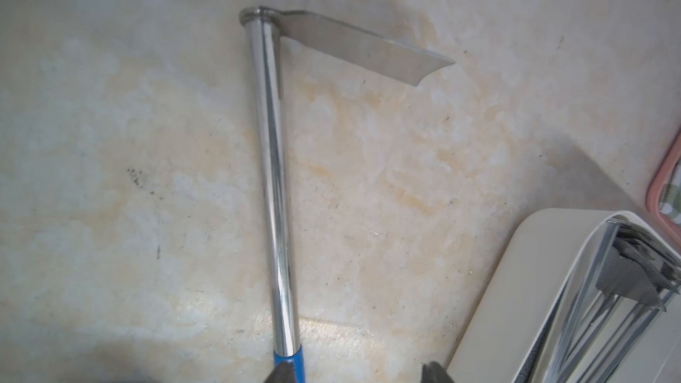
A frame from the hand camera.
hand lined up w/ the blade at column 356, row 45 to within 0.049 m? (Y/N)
N

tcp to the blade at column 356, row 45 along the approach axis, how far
15.7 cm

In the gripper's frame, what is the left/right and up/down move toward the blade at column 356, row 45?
right by 0.6 cm / up by 11.2 cm

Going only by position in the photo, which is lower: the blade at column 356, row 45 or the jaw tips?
the jaw tips

